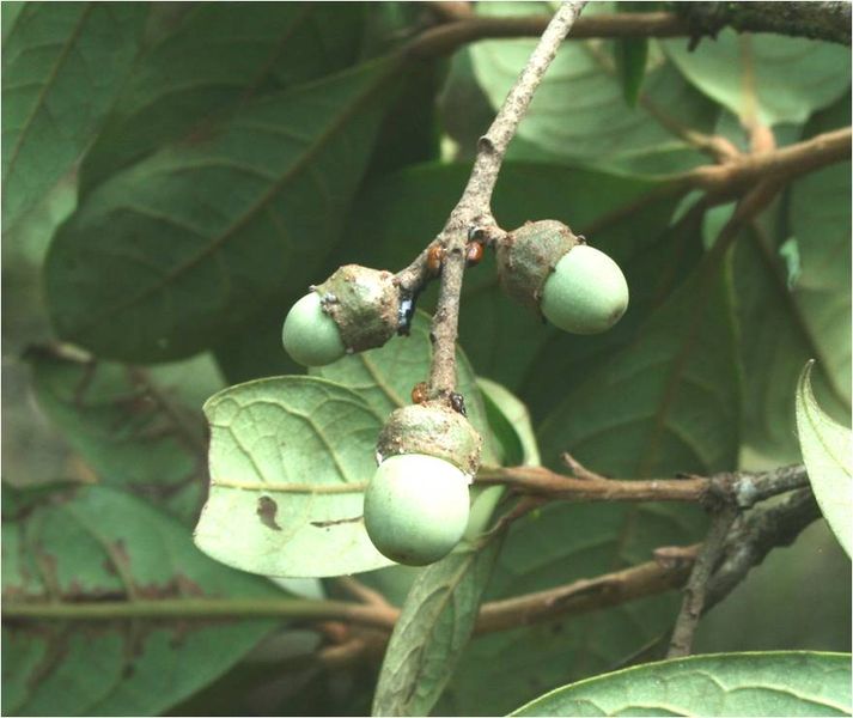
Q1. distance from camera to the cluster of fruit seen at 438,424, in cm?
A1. 24.4cm

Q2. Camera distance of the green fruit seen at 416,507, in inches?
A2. 9.4in

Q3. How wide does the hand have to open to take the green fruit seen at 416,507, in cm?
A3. 1.2cm

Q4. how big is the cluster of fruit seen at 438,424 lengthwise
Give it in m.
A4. 0.042m

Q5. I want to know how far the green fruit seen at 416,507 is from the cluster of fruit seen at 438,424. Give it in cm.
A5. 1.1cm

